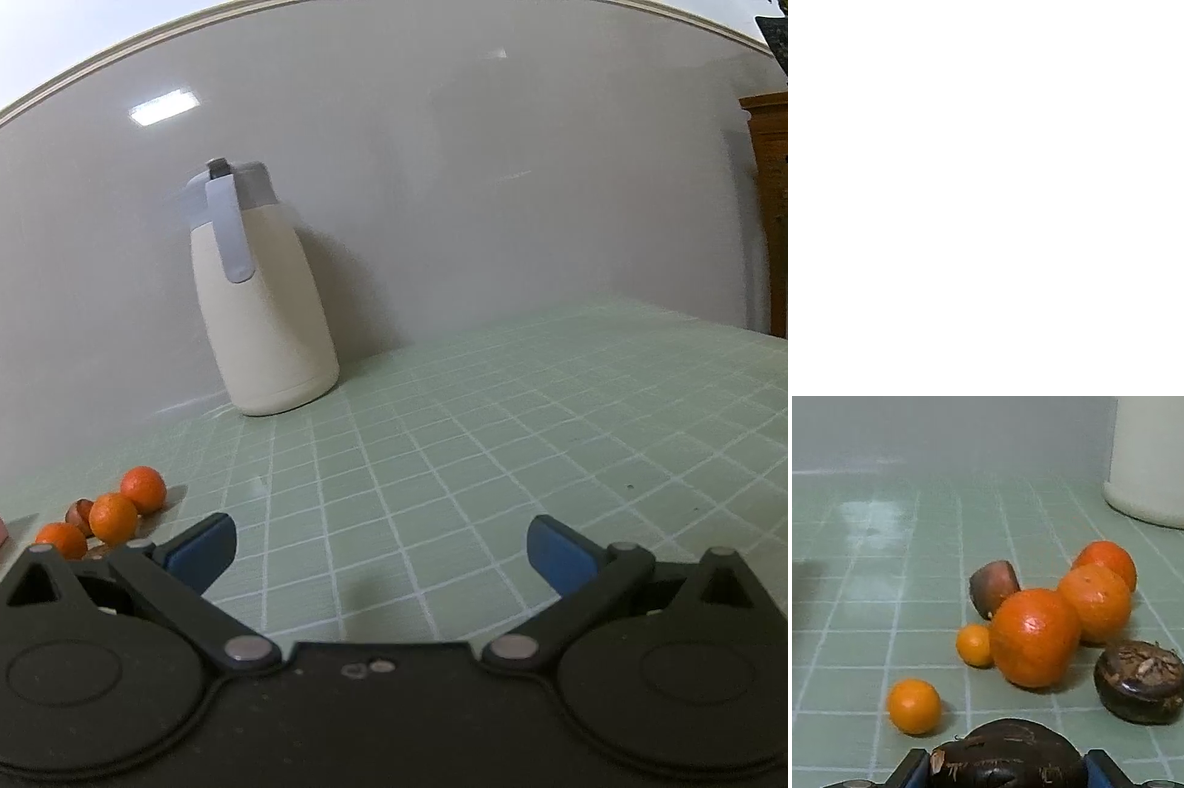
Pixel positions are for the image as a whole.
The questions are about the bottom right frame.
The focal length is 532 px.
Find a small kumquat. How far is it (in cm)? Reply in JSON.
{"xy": [913, 706], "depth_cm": 19.7}
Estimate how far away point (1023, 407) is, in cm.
50.2
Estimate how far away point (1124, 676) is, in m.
0.211
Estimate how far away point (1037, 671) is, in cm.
21.9
